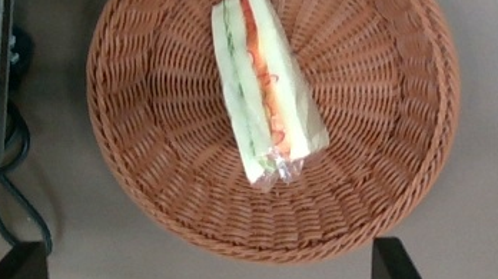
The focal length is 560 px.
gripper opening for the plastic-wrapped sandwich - 6.0 cm
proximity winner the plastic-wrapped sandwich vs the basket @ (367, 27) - the plastic-wrapped sandwich
